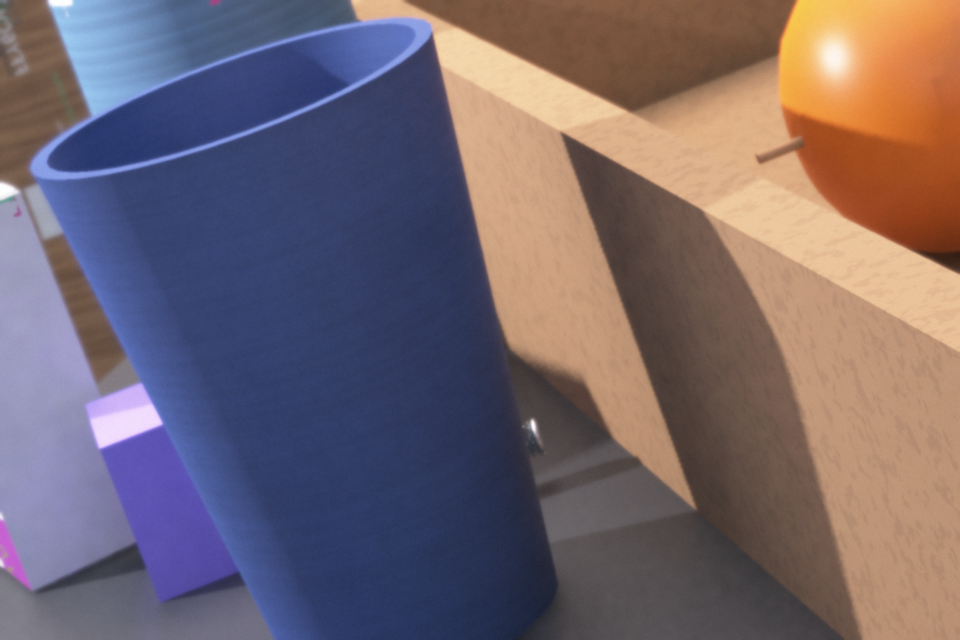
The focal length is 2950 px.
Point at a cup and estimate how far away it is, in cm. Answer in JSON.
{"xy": [319, 331], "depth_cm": 48.9}
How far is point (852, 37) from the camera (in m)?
0.597
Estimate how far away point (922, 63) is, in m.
0.589
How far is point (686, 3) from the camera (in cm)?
83.7
